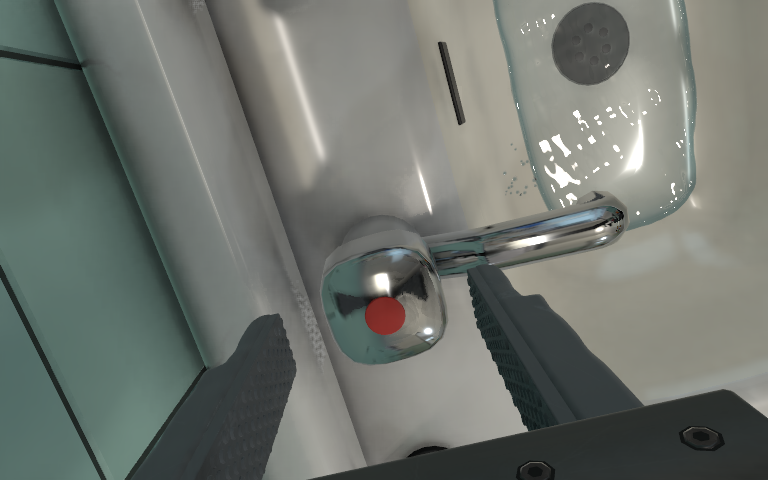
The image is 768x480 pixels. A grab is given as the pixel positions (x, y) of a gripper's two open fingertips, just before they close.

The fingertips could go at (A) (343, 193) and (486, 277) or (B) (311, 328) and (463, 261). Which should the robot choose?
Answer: B

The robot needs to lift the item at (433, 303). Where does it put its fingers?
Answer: [[307, 311], [460, 264]]

